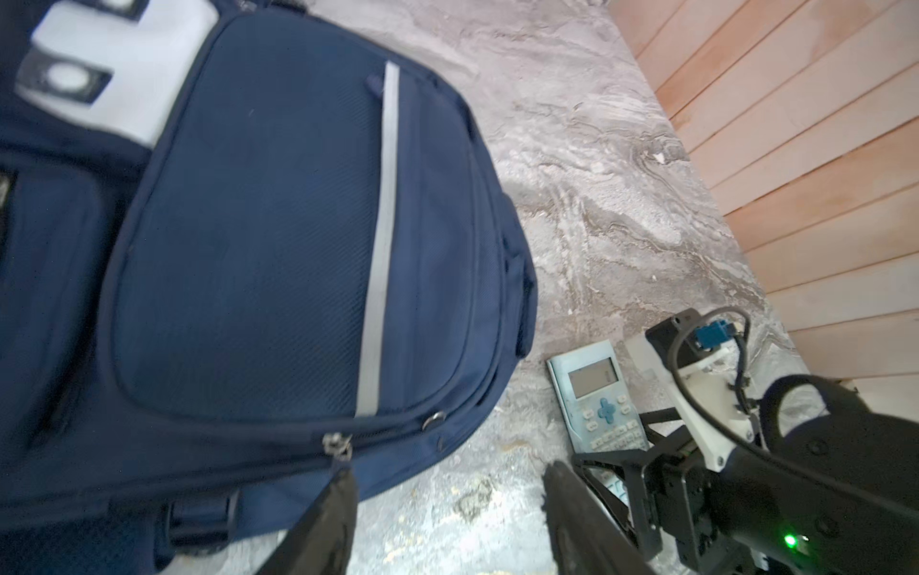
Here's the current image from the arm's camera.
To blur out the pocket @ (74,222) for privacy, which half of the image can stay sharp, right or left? right
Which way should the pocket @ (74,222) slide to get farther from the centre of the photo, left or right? left
